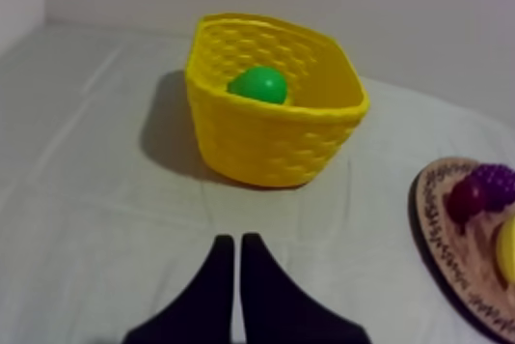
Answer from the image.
Prompt: For the slowest grab of the small red fruit at pixel x=466, y=201, should the gripper parked at the right or left edge of the picture be used?
Response: Left.

Prompt: Was the camera aimed too far right to have the small red fruit at pixel x=466, y=201 centred?
Response: No.

Prompt: Which should you avoid if you want the smaller object, the yellow basket at pixel x=268, y=143 or the small red fruit at pixel x=466, y=201?
Response: The yellow basket.

Prompt: Would shoving the round wooden board at pixel x=511, y=311 leftward bring it closer to the middle of the picture?
Response: Yes.

